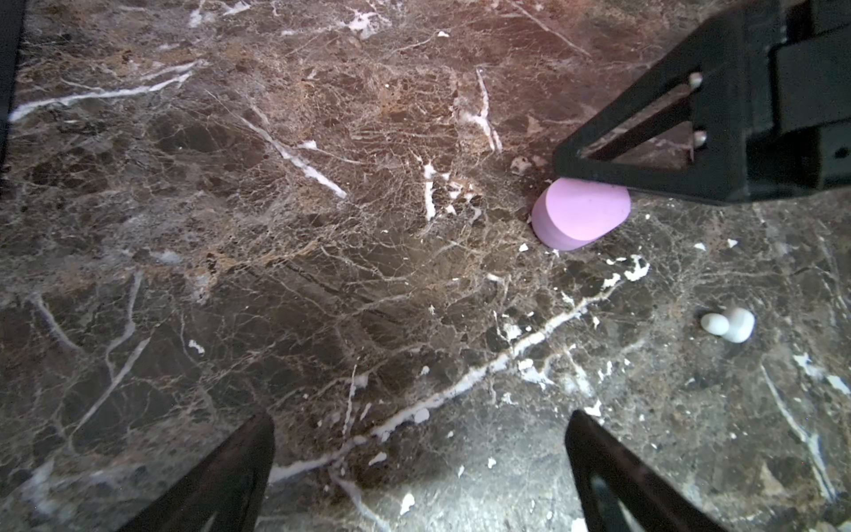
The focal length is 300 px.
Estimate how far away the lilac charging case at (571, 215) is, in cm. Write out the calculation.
Physical span ≈ 5.3 cm
Edge pixels: (532, 210), (622, 222)
Apparent span = √((622 − 532)² + (222 − 210)²) = 91 px
Depth = focal length × physical span ÷ apparent span = 300 × 5.3 ÷ 91 = 17.5 cm
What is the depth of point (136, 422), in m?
0.139
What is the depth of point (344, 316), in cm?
16.6
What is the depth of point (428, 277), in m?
0.178
